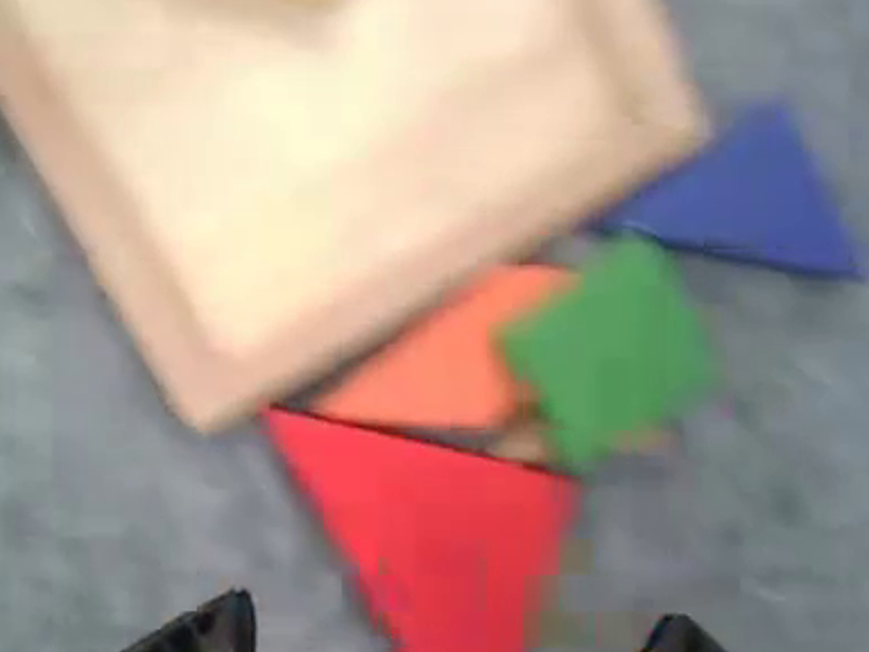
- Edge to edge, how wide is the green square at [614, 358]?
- Side to side, the width of the green square at [614, 358] is about 37 millimetres.
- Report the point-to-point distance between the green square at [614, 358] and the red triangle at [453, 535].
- The segment joining the green square at [614, 358] and the red triangle at [453, 535] has a length of 48 millimetres.
